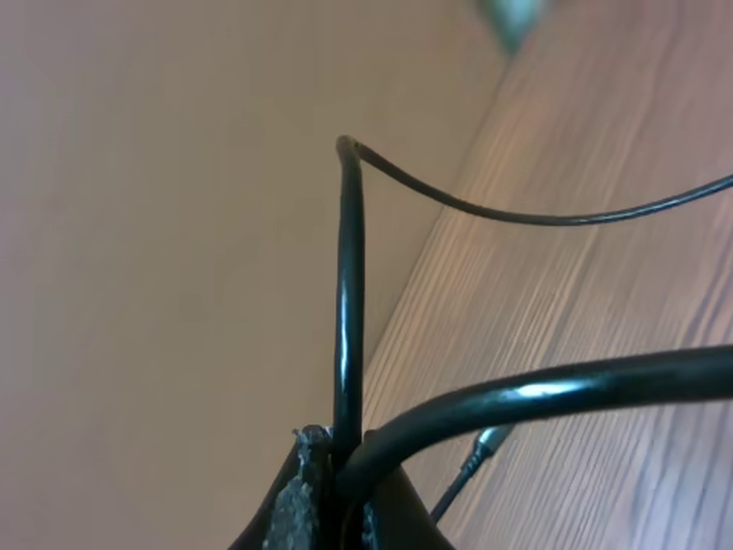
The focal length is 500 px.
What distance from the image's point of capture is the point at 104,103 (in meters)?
0.322

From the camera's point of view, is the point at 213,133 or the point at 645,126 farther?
the point at 645,126

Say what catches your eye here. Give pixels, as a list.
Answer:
- held cable [348, 306]

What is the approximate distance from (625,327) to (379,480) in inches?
13.20

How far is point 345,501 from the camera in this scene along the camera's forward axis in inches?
2.73

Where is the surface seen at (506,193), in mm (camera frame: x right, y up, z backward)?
(134, 79, -479)

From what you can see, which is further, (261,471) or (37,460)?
(261,471)

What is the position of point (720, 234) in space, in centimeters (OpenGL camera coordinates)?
(23.9, 2.7, -33.7)

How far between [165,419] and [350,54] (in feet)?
1.148

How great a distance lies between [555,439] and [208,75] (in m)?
0.366

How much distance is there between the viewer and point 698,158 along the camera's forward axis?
1.213 ft

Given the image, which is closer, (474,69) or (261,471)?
(261,471)

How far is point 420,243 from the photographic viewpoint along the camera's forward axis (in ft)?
1.733

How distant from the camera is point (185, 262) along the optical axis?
372 millimetres

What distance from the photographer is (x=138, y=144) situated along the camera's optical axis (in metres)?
0.339

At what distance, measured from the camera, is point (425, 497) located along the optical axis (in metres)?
0.396

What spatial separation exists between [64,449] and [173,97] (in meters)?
0.258

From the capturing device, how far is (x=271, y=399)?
43.8 cm
